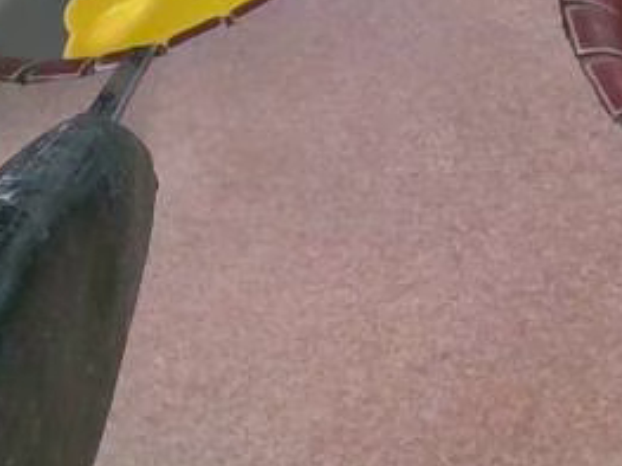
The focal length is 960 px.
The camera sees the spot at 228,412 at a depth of 0.18 m.
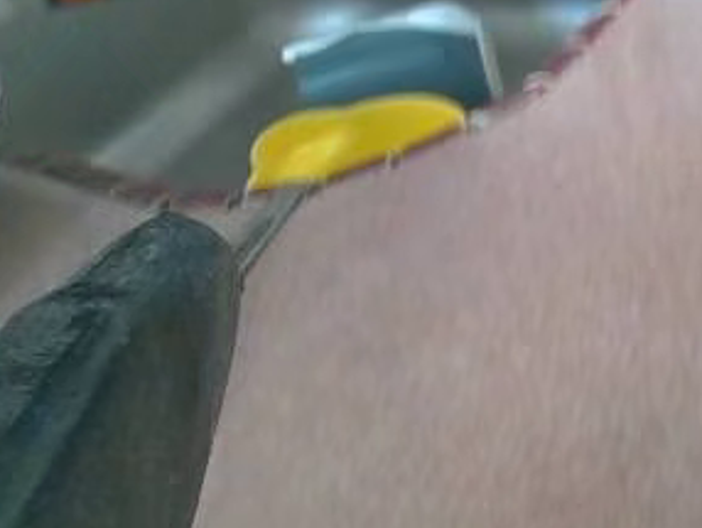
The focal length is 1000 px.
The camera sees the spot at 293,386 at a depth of 0.19 m.
